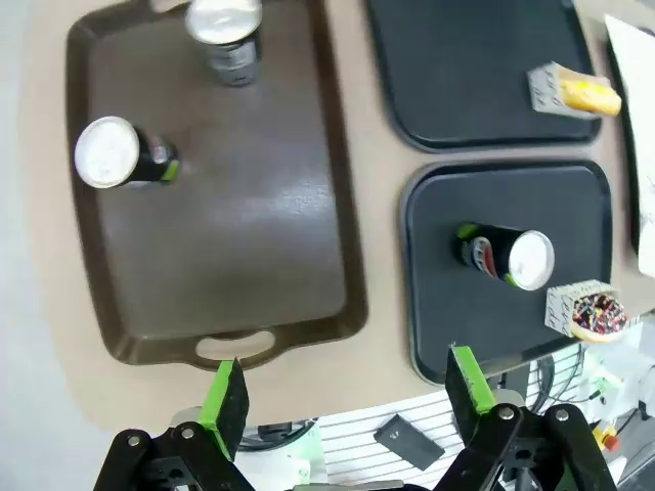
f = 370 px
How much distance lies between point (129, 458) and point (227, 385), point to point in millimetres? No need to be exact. Roughly 43 millimetres
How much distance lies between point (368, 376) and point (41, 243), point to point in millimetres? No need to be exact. Roughly 417 millimetres
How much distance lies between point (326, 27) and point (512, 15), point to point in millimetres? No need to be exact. Roughly 253 millimetres
